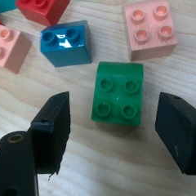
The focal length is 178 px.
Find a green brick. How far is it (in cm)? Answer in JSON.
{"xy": [118, 93], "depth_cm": 11.8}
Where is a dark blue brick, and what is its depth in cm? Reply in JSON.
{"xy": [66, 42], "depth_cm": 12.0}
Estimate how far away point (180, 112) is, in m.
0.078
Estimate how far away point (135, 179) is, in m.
0.122
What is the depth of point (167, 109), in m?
0.089
